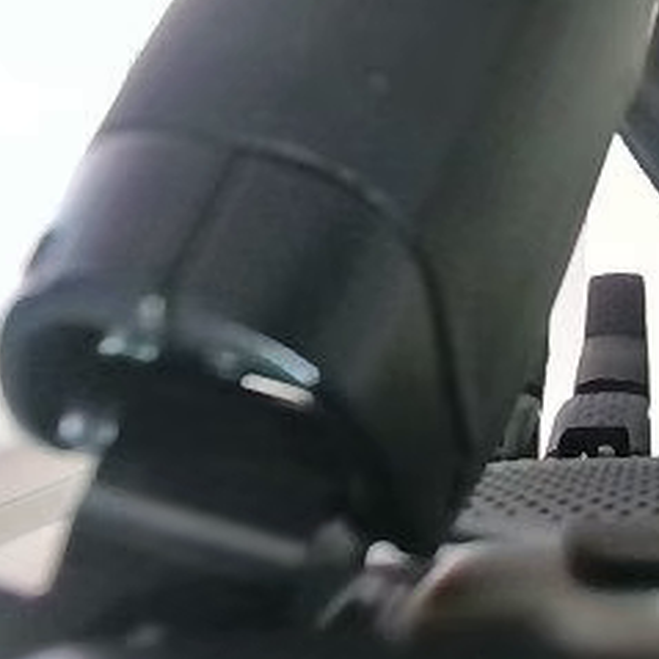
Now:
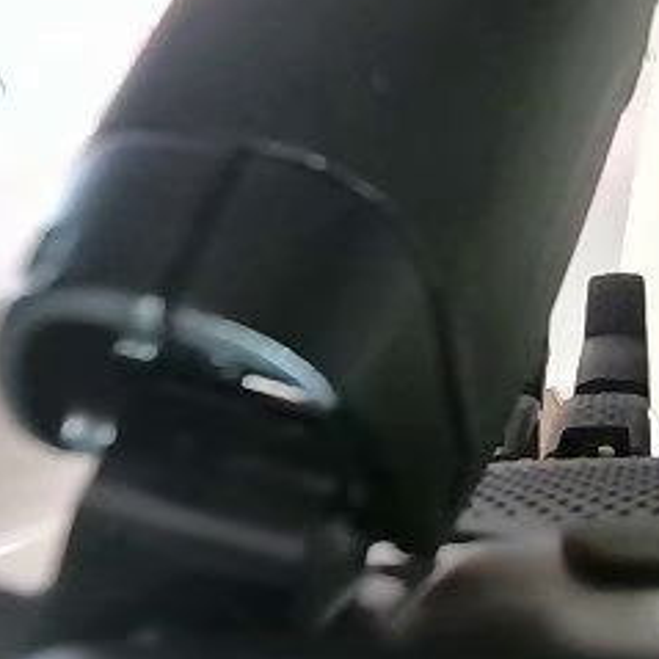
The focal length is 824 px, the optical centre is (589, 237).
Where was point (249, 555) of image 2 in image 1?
on the gripper
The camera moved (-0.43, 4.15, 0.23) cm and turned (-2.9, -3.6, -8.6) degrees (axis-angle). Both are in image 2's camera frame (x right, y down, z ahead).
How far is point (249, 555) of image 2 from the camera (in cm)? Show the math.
In image 1: it moves with the camera, so can't triangulate
Depth ≈ 5.0 cm
